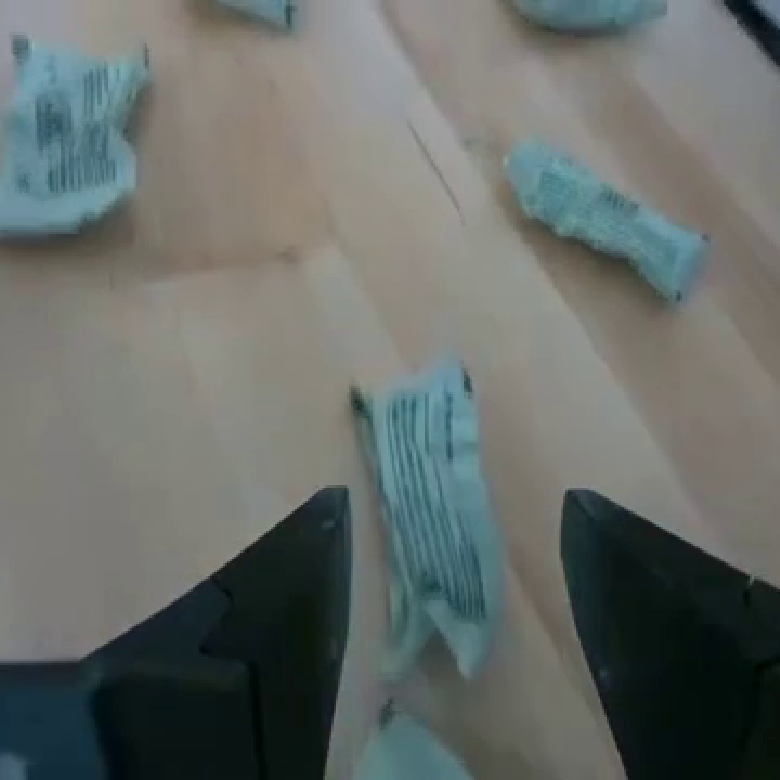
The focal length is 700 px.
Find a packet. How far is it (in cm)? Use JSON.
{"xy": [430, 512], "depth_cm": 12.3}
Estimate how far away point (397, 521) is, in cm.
12.4
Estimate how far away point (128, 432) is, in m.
0.127
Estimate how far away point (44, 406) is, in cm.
12.5
